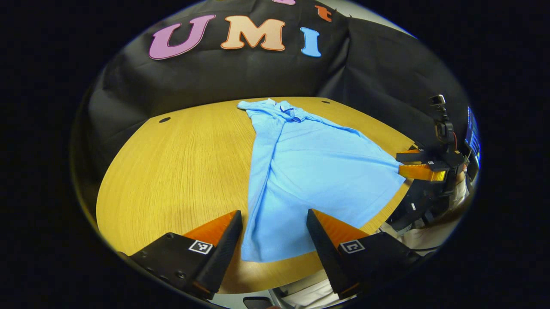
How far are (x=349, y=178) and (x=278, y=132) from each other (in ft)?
0.638

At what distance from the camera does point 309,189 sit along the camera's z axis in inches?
7.46

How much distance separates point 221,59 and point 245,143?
1.752 ft

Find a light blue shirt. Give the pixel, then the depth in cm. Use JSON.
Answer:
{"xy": [309, 171], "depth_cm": 21.9}

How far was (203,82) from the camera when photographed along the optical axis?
1.615 feet

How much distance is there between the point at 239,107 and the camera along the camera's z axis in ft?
1.550

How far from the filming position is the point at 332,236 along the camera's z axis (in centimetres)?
8.5

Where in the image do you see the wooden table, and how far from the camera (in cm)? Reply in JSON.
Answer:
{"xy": [172, 171], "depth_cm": 19.9}

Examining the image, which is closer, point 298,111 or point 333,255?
point 333,255

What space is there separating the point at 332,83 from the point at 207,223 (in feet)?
3.541

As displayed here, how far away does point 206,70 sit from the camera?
451 mm

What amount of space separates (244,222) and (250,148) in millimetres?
167

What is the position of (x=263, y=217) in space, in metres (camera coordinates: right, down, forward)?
(-0.013, 0.081, 0.150)

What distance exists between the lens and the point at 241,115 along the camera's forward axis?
42.9 cm

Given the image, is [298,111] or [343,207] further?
[298,111]

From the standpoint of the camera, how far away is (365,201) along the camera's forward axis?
17.0cm

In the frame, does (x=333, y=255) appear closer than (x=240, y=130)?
Yes

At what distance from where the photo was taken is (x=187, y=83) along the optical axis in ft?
1.487

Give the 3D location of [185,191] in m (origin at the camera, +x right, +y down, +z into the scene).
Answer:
(-0.133, 0.058, 0.170)
